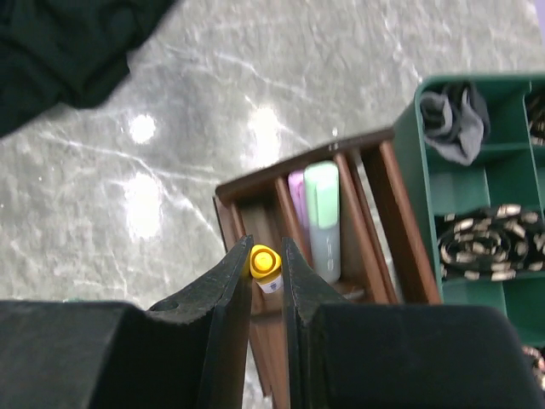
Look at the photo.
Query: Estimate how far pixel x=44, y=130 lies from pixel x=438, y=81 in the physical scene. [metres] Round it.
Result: 0.39 metres
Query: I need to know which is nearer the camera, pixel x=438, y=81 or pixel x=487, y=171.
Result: pixel x=438, y=81
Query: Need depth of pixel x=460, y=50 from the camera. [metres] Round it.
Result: 0.40 metres
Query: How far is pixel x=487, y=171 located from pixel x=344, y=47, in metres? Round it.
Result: 0.21 metres
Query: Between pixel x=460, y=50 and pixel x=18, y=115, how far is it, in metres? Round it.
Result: 0.50 metres
